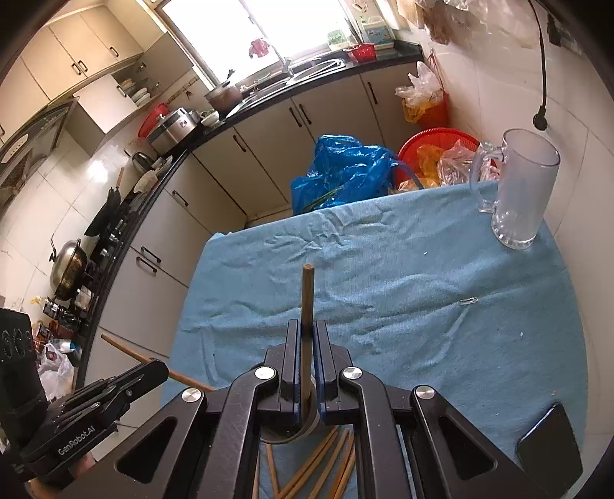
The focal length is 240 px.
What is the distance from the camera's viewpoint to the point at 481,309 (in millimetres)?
224

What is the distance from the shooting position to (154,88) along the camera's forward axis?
46.63 inches

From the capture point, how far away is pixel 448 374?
208 mm

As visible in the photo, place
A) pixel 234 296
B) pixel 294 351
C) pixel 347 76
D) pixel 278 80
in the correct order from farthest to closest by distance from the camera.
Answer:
pixel 278 80 → pixel 347 76 → pixel 234 296 → pixel 294 351

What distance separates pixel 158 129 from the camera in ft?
3.500

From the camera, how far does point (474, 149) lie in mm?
499

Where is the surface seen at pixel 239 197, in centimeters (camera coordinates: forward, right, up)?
(160.9, -45.5, 48.6)

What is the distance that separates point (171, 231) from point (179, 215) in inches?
4.32

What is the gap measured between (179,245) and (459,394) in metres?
1.286

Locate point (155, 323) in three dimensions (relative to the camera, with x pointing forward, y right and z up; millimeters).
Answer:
(922, -690, -271)

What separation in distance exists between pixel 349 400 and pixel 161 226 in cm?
124.2

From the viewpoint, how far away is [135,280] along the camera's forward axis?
2.832ft

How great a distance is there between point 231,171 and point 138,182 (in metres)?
0.648

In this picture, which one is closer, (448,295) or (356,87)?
(448,295)

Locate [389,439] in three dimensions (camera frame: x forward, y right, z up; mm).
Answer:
(47, 23, -46)

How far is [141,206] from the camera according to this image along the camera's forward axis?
991 millimetres

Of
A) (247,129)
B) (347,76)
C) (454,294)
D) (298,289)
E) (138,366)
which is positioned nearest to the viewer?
(138,366)

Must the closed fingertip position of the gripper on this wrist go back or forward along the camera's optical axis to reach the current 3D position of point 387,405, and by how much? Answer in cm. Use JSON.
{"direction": "back", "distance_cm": 6.9}

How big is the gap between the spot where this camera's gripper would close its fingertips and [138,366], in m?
0.128

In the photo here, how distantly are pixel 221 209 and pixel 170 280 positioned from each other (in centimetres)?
64.9

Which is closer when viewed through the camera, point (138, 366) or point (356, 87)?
point (138, 366)

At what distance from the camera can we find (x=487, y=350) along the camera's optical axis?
197mm

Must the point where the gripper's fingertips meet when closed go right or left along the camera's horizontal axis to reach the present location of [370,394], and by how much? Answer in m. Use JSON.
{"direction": "right", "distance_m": 0.021}

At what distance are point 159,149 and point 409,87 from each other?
1.475m

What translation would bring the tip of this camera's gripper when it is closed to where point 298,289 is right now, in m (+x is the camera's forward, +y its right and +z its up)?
(0.234, -0.007, 0.000)

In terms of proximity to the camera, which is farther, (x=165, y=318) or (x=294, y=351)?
(x=165, y=318)

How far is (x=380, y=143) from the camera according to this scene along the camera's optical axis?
1132 mm
